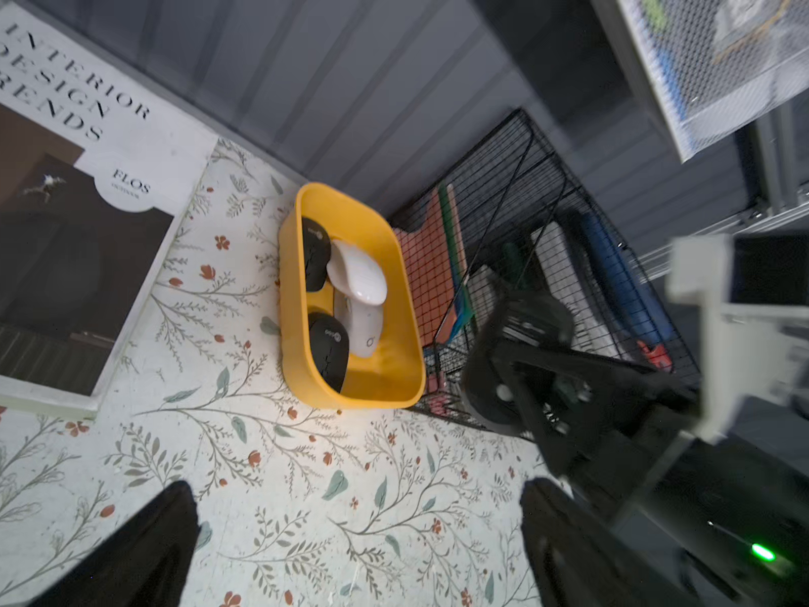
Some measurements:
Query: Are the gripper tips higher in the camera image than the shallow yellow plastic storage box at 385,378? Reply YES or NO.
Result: NO.
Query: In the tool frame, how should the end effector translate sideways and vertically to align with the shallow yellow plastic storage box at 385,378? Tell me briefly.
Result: The gripper should go 36 millimeters right and 172 millimeters down.
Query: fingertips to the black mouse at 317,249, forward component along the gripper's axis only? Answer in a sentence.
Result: Counting only the direction the gripper points, the black mouse at 317,249 is ahead of the jaw tips by 320 millimeters.
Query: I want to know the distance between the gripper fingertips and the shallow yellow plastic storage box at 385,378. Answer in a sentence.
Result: Distance from the claw tips to the shallow yellow plastic storage box at 385,378 is estimated at 318 millimeters.
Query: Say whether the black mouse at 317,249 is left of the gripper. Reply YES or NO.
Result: YES
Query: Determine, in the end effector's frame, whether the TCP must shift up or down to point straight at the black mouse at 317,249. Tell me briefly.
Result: Move the gripper down.
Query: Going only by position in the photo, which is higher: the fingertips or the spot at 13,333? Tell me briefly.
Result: In the photo, the spot at 13,333 appears higher than the fingertips.
